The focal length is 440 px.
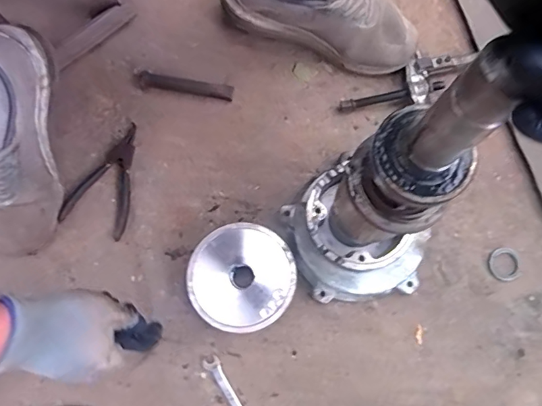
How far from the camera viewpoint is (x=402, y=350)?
619mm

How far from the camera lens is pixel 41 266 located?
2.170 ft

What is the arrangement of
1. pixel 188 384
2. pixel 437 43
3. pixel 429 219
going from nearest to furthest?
1. pixel 429 219
2. pixel 188 384
3. pixel 437 43

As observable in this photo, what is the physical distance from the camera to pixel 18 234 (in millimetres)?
618

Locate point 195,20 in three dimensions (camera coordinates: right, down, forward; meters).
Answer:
(-0.121, -0.297, 0.723)

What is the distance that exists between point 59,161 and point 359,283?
0.471 meters

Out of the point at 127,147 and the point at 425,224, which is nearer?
the point at 425,224

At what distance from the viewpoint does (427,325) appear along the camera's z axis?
623 millimetres

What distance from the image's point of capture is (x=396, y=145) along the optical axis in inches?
11.45

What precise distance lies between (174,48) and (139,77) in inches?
2.84

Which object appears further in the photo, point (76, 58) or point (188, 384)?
point (76, 58)

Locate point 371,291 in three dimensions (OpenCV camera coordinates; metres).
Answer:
(0.134, 0.116, 0.583)

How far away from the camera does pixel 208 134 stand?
0.685 meters

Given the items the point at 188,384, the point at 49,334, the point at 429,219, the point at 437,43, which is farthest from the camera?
the point at 437,43

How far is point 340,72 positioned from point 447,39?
0.183 m

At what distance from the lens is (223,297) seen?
590mm

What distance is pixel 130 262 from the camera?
658 millimetres

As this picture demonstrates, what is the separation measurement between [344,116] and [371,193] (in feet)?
1.170

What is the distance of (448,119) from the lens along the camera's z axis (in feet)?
0.712

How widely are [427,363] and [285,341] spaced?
20.1 centimetres

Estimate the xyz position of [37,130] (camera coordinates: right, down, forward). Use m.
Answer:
(-0.312, -0.098, 0.619)

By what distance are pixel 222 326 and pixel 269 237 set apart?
128 millimetres

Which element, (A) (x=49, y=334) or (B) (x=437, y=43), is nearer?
(A) (x=49, y=334)
